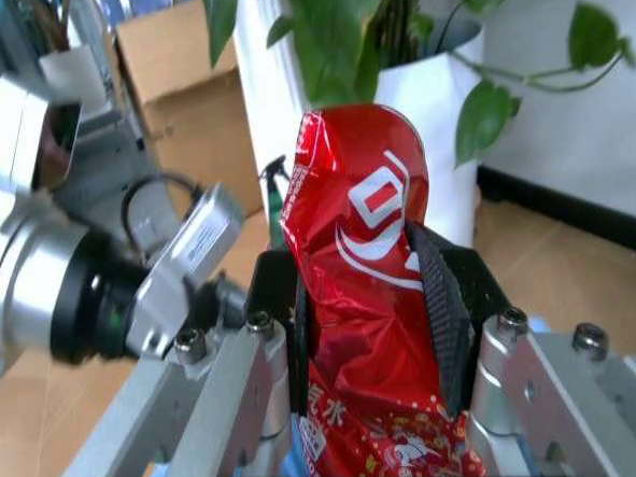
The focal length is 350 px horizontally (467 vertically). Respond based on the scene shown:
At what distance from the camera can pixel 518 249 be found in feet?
2.814

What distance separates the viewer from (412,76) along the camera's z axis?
57.9 cm

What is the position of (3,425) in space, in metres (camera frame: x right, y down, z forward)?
(-0.786, 0.352, 0.870)

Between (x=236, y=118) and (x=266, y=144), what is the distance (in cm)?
15.9

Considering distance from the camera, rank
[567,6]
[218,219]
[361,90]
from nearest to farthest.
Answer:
[218,219]
[361,90]
[567,6]

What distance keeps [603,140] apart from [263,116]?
866 mm

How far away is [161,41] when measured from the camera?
39.18 inches

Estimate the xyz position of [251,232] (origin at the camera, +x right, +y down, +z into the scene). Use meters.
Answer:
(-0.237, -0.017, 1.246)

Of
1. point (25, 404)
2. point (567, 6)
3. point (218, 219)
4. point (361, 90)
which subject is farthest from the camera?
point (25, 404)

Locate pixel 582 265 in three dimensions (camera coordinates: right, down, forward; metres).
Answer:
(0.606, 0.046, 0.773)

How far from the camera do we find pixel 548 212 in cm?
90.5

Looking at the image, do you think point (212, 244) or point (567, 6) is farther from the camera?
point (567, 6)

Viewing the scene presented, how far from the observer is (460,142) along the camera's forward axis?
0.466 m

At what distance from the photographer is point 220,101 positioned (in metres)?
1.123

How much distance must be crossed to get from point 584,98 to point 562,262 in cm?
28.0

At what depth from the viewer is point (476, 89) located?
46.3cm

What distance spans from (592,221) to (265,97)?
0.892m

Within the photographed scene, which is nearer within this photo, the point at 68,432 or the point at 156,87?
the point at 68,432

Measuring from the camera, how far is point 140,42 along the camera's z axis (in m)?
0.983

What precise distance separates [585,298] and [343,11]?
67.2cm

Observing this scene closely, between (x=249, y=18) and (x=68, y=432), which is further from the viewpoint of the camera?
(x=249, y=18)

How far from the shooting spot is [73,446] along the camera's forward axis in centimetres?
78.0

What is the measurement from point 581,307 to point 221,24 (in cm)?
78.8
